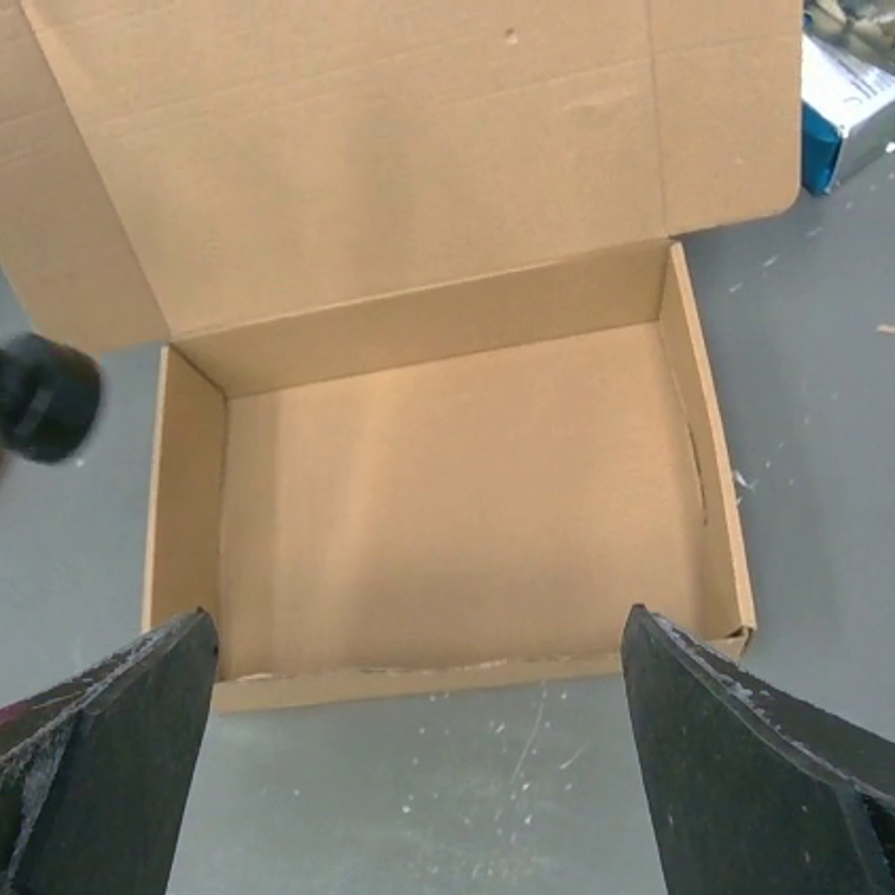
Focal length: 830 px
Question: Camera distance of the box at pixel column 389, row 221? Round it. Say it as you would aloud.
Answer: Thirty-eight centimetres

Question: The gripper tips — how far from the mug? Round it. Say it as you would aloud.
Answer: Forty-three centimetres

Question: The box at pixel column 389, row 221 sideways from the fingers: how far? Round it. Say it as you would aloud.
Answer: Left: two centimetres

